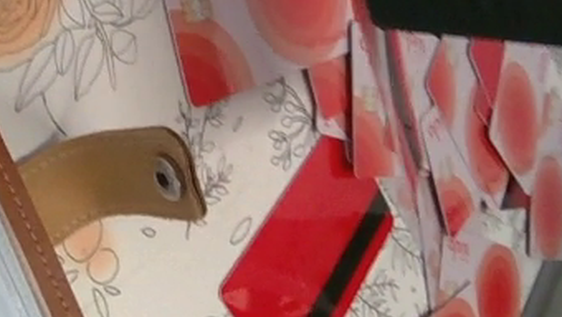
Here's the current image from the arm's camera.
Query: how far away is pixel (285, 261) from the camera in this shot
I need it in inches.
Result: 9.1 in
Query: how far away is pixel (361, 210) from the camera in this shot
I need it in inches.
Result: 10.5 in
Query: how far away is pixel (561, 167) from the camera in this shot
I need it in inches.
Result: 16.8 in
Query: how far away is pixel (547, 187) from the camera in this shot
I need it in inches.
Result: 16.1 in
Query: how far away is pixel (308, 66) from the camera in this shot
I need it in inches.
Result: 9.5 in
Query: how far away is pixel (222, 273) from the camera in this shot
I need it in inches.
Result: 8.2 in
